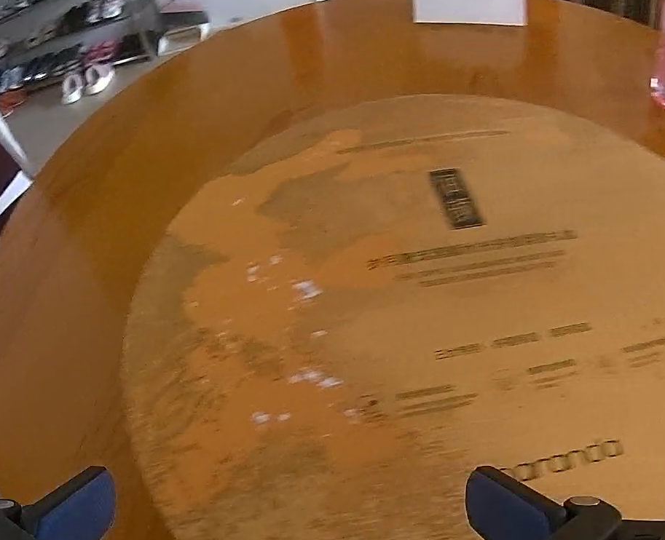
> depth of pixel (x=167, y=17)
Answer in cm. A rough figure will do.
299 centimeters
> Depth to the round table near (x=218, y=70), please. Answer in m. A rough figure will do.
0.62 meters
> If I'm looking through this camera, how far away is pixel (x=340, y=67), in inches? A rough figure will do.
23 inches
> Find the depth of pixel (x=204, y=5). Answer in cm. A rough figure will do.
307 centimeters
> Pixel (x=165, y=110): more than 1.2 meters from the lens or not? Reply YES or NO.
NO
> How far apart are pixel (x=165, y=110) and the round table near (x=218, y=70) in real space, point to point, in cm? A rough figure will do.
9 centimeters
